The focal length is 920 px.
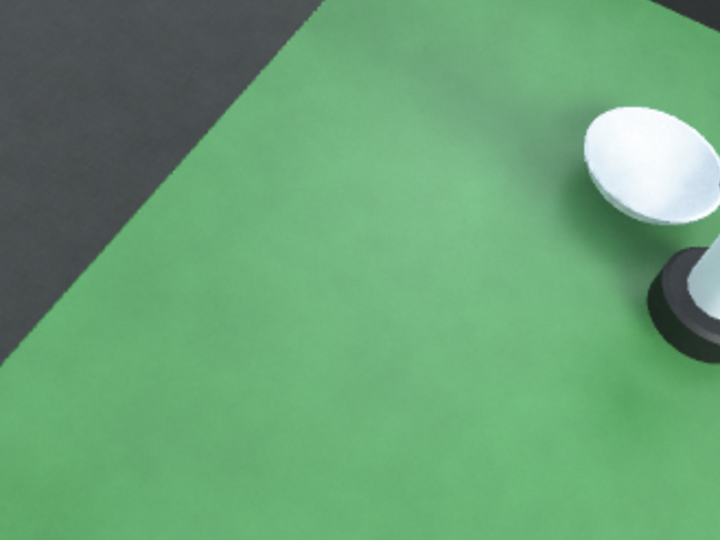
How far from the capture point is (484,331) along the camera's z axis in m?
0.644

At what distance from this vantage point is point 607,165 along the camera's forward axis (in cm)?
74.6

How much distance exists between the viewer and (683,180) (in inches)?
29.37

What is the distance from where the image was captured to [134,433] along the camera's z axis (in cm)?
56.5

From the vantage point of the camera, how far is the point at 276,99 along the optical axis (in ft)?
2.410

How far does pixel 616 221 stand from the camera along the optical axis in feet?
2.360
